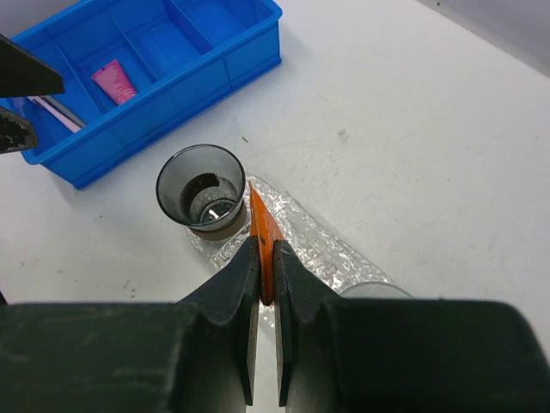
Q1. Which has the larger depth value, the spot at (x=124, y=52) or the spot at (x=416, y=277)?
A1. The spot at (x=124, y=52) is the farther one.

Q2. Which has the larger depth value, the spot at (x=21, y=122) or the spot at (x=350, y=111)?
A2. The spot at (x=350, y=111) is the farther one.

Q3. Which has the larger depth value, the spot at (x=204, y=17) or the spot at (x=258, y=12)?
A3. The spot at (x=204, y=17) is the farther one.

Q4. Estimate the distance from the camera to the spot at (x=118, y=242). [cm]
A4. About 41.3 centimetres.

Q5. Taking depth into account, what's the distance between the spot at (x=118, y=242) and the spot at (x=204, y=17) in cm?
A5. I'd say 37.1 centimetres.

